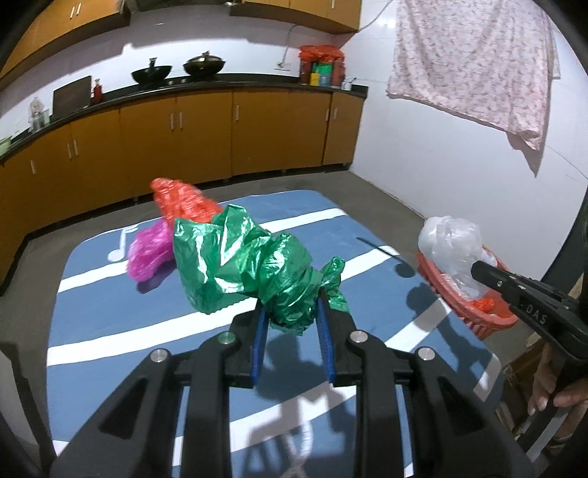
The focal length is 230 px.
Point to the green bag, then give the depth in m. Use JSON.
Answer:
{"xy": [254, 268], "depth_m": 0.091}

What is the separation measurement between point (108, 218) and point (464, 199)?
2.400 m

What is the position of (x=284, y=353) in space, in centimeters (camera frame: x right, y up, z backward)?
(-0.8, -11.3, -20.7)

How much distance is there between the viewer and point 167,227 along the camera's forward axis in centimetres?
25.8

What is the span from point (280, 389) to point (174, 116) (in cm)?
148.4

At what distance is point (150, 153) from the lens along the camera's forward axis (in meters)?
1.155

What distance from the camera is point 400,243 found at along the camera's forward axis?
1.233m

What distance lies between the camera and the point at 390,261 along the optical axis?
330mm

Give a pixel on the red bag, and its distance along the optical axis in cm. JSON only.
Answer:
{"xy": [180, 202], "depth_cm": 23.7}

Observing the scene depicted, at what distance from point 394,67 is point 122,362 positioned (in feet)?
6.787

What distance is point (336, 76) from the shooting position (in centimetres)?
168.3

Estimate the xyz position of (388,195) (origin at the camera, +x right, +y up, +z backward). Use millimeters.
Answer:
(807, 377, -1762)

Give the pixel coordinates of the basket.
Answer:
(489, 316)

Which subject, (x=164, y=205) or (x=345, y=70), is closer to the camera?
(x=164, y=205)

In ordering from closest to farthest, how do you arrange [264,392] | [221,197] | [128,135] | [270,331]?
[264,392] < [270,331] < [128,135] < [221,197]

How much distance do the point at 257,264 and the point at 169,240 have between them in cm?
22.0

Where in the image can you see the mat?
(96, 294)

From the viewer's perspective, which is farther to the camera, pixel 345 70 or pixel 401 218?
pixel 345 70

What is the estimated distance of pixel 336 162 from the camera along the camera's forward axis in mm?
1957

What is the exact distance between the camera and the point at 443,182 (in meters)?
1.282

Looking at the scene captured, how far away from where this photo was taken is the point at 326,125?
5.489 feet
